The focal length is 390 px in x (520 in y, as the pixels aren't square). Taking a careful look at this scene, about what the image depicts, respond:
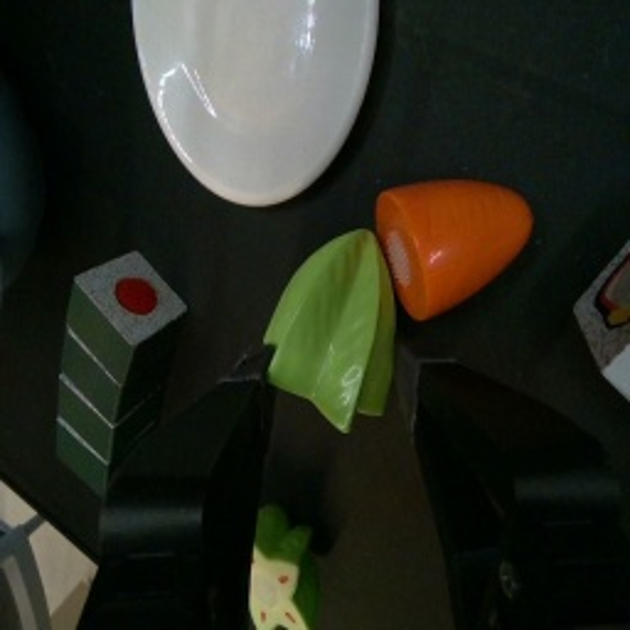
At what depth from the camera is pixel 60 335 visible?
10.55 inches

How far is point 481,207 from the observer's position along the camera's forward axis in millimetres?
118

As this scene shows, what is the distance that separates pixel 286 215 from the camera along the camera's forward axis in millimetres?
168

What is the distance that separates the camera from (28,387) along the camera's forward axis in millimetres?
306

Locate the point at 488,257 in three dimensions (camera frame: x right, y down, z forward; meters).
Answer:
(0.054, -0.014, 0.119)

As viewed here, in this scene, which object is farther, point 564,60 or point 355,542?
point 355,542

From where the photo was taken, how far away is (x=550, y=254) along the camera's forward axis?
130mm

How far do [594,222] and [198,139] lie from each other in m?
0.149

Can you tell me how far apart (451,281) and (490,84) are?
0.051 m

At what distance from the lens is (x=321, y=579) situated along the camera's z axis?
0.219m

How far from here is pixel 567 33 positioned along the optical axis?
114 millimetres

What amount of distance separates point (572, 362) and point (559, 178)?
4.9 cm

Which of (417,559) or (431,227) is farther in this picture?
(417,559)

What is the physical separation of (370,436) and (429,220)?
0.293 feet

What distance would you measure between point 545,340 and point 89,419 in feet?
0.697

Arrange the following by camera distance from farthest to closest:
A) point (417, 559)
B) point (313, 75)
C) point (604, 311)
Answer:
point (417, 559) → point (313, 75) → point (604, 311)

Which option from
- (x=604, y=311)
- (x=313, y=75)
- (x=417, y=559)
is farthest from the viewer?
(x=417, y=559)

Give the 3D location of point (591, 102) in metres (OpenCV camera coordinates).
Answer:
(0.084, -0.048, 0.115)

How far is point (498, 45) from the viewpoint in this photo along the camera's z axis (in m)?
0.121

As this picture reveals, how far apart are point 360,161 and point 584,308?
86 mm

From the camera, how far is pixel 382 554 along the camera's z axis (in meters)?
0.195

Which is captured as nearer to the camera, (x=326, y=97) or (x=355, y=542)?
(x=326, y=97)

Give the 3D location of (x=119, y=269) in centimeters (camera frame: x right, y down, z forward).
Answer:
(-9.9, -1.8, 19.5)
